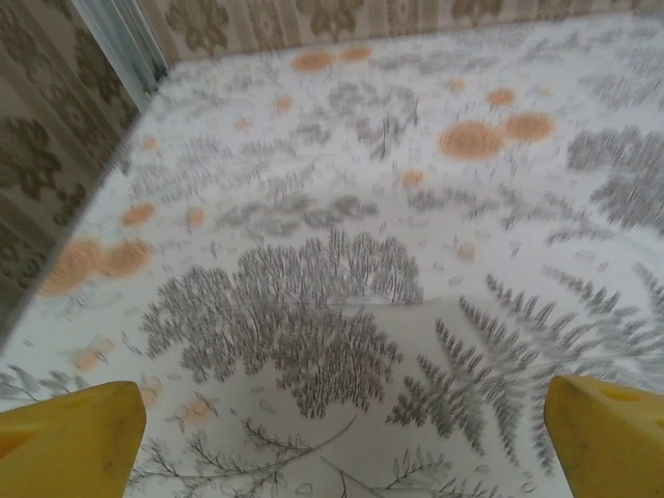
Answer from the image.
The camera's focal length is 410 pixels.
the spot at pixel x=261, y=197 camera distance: 27 cm
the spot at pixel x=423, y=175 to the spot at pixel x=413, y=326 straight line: 11 cm
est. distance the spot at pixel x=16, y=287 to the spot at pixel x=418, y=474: 33 cm
